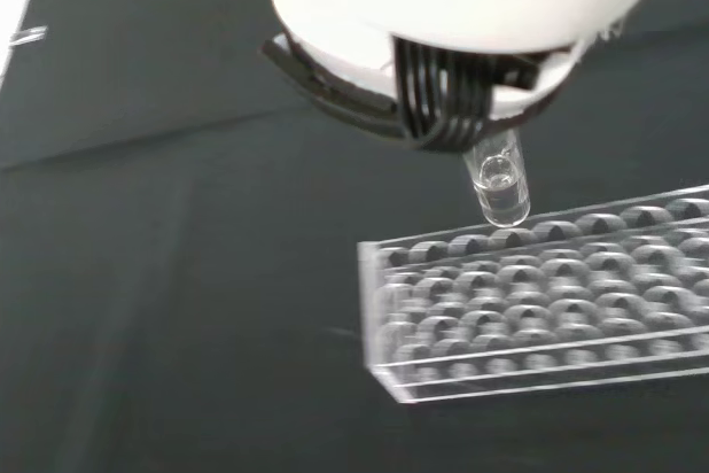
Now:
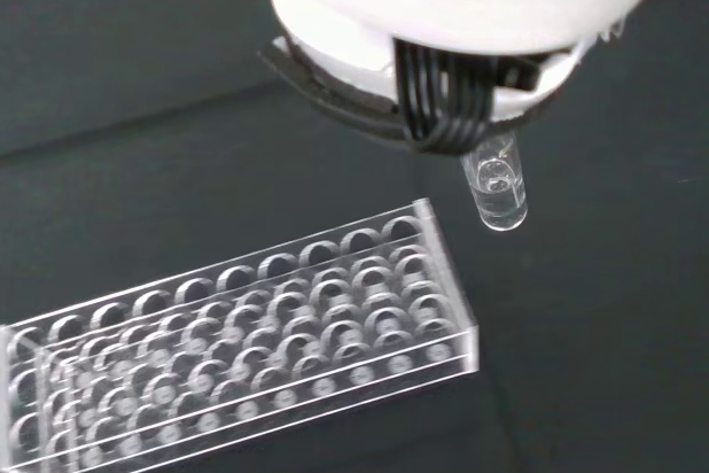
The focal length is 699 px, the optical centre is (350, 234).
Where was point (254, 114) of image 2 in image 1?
[594, 72]
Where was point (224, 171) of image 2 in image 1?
[560, 126]
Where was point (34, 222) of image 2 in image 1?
[374, 158]
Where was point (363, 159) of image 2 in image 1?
out of view
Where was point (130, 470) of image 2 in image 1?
[463, 391]
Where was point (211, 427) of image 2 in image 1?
[546, 366]
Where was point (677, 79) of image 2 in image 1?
out of view
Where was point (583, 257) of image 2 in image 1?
out of view
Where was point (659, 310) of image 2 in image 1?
out of view
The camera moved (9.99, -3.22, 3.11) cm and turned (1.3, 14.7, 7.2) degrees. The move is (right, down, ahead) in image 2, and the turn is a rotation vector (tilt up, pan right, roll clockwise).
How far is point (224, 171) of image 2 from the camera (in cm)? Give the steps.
Same point in image 1: (560, 126)
Lens distortion: small
Without the rotation = (560, 126) rotated by (-1.3, -14.7, -7.2) degrees = (361, 133)
Shift in x = 361 - 224 = 137 px
Pixels from centre = 361 - 350 = 11 px
Depth = (focal length * move right - pixels from centre * move ahead) / shift = (699 * 9.99 - 11 * 3.11) / 137 = (6983.01 - 34.21) / 137 = 6948.8 / 137 = 50.7 cm
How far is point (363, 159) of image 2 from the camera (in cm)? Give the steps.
Same point in image 1: out of view, so can't triangulate
Depth by eye ~ 49.7 cm
